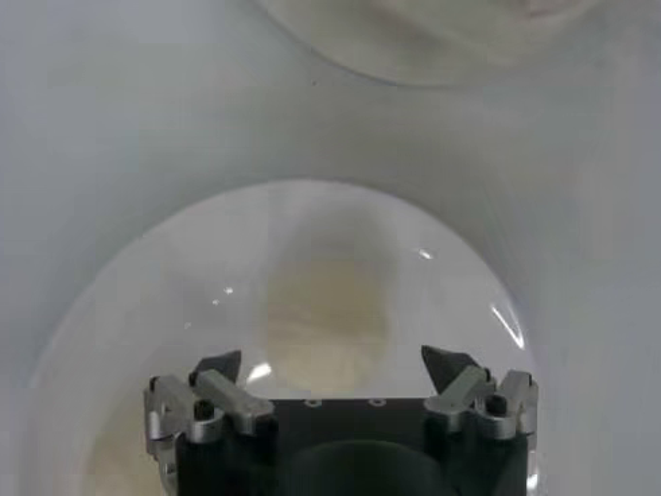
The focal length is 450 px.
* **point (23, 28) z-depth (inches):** 9
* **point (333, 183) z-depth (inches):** 10
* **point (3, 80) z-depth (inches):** 9
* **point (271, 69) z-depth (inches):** 11
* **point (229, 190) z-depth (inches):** 10
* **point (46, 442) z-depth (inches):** 9
